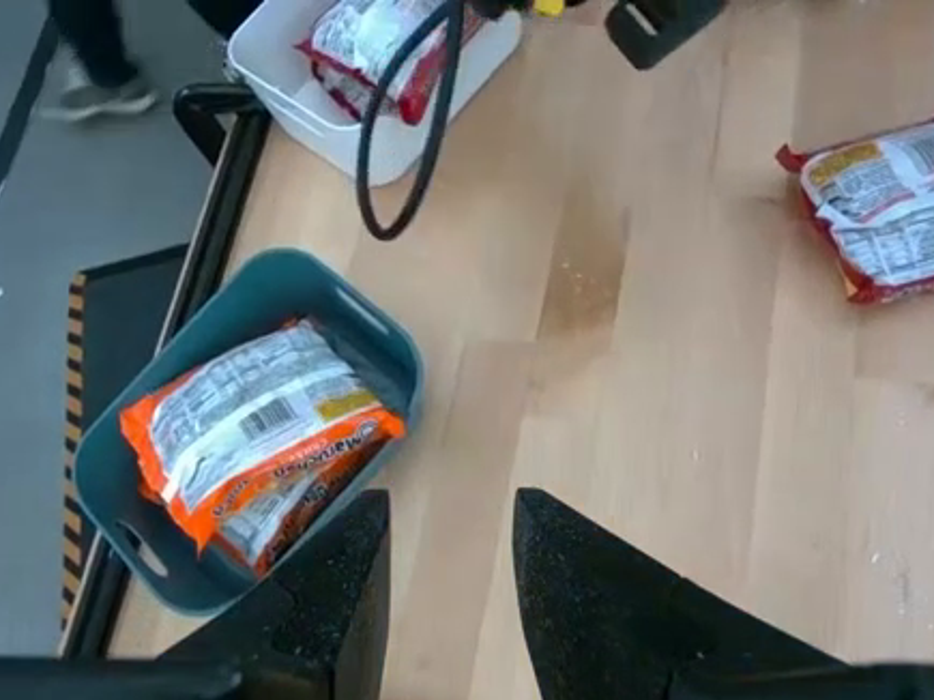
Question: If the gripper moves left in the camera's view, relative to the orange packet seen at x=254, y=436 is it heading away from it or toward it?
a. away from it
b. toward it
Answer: b

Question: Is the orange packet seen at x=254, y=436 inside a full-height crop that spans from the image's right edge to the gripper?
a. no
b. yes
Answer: a

